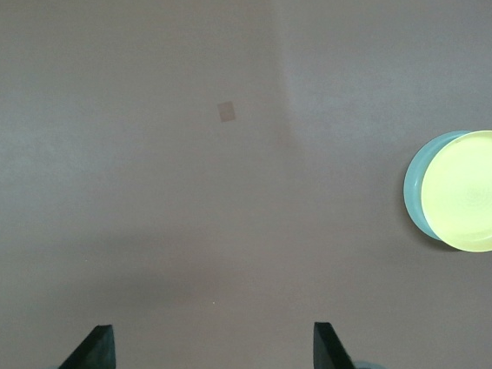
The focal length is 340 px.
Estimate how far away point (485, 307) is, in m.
0.56
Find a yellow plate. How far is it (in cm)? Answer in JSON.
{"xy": [466, 187], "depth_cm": 53.2}
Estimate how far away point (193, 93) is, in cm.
53.6
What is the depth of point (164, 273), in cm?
56.9
